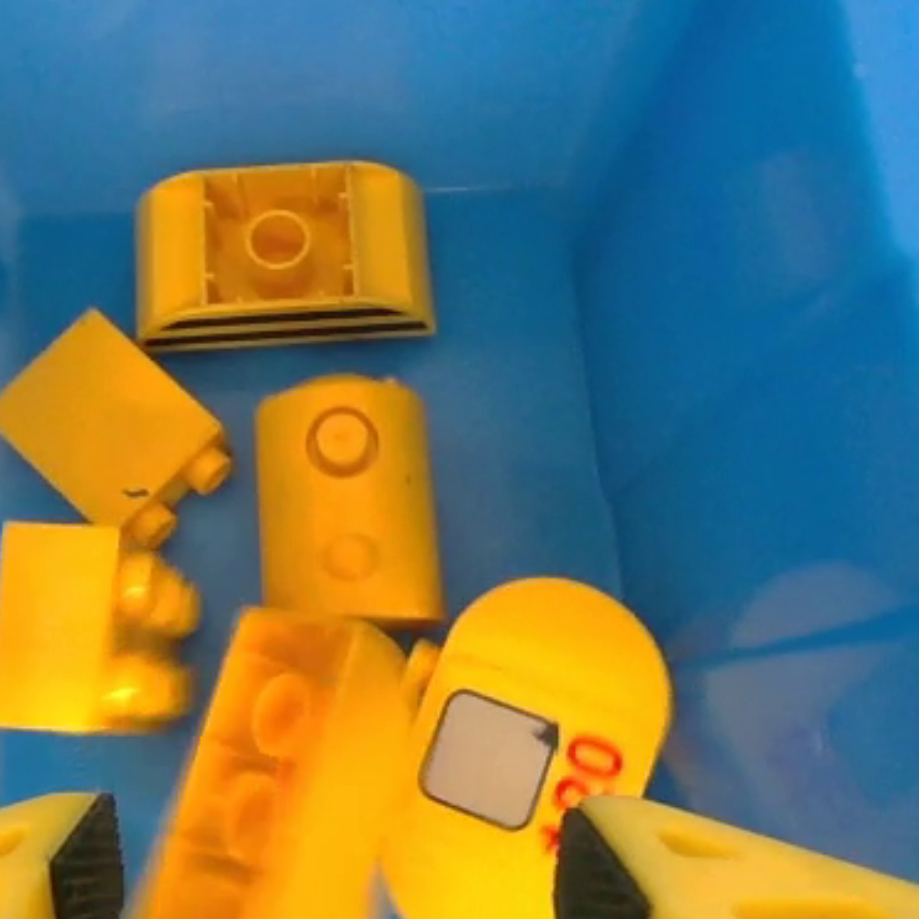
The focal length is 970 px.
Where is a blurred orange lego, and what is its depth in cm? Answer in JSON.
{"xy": [253, 836], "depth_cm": 13.9}
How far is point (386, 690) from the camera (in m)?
0.150
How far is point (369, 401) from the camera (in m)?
0.178
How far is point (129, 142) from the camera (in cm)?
19.7
